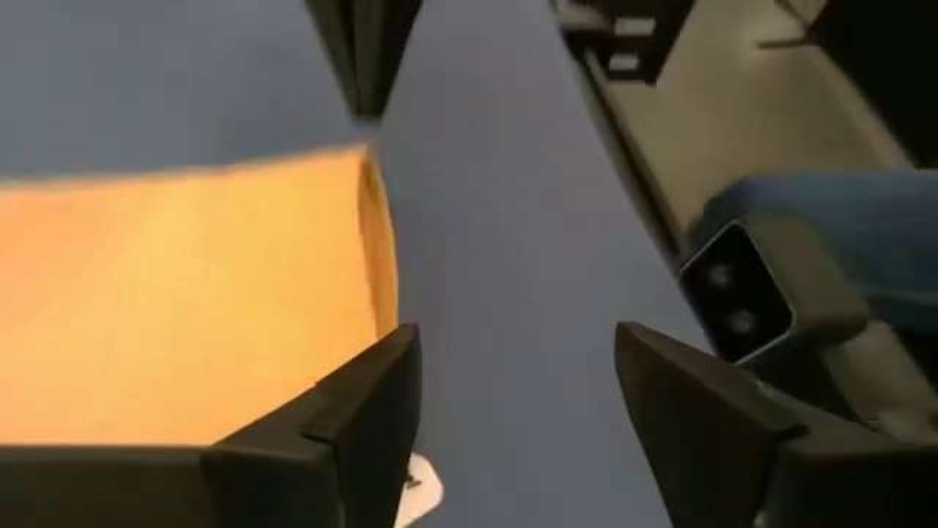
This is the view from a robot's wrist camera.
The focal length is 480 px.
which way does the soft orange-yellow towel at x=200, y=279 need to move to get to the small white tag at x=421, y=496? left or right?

right

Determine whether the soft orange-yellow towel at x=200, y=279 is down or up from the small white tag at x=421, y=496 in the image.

up

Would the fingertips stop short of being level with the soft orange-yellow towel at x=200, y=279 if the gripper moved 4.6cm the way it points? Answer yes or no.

yes

